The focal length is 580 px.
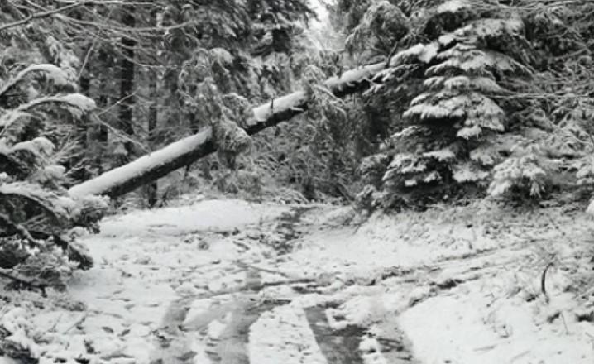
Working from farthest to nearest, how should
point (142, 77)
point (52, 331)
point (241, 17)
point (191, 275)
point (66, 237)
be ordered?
point (142, 77)
point (241, 17)
point (191, 275)
point (66, 237)
point (52, 331)

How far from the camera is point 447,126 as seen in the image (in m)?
12.6

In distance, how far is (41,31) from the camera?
698 centimetres

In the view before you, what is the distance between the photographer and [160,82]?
21.7 meters

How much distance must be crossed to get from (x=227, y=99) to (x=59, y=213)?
25.8 feet

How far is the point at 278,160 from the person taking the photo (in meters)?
27.6

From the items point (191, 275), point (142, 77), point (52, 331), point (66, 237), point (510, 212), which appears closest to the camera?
point (52, 331)

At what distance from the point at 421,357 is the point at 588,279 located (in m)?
2.07

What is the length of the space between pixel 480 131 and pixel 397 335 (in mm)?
6089

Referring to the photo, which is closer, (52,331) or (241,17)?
(52,331)

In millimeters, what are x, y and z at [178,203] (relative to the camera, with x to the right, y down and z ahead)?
(-3921, 724, 19078)

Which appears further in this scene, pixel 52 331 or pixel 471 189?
pixel 471 189

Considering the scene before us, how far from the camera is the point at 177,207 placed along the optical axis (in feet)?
56.9

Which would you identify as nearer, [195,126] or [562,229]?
[562,229]

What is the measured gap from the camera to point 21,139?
6973 millimetres

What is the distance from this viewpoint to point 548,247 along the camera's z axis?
334 inches

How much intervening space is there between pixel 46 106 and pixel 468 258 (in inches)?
271

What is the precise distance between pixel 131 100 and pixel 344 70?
837 centimetres

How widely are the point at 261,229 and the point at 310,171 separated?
40.5 ft

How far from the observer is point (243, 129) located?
46.7 ft

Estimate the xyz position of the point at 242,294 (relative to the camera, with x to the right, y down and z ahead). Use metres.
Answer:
(-0.84, 1.75, 8.96)

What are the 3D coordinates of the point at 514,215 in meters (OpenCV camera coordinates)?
(4.35, 0.67, 11.57)

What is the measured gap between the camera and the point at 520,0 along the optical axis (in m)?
6.55
